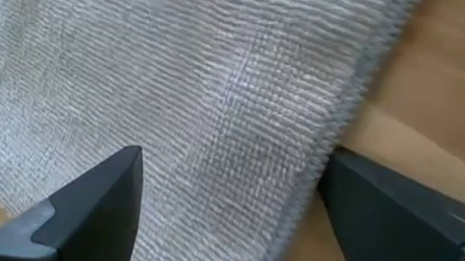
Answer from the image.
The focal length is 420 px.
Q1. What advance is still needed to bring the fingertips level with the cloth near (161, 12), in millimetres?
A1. Approx. 44 millimetres

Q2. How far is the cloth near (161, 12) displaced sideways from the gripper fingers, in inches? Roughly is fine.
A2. Left: 1 inch

